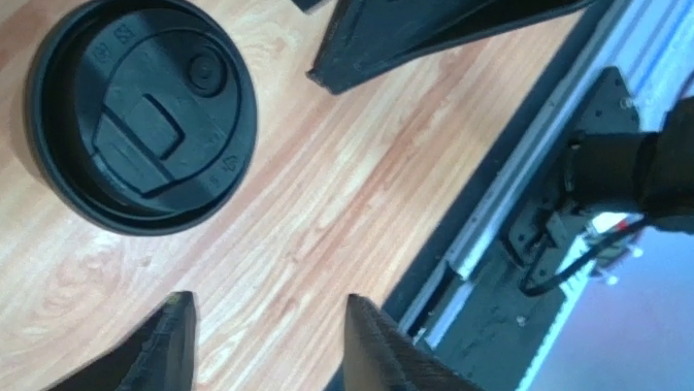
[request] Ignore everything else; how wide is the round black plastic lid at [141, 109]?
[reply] 8.2 centimetres.
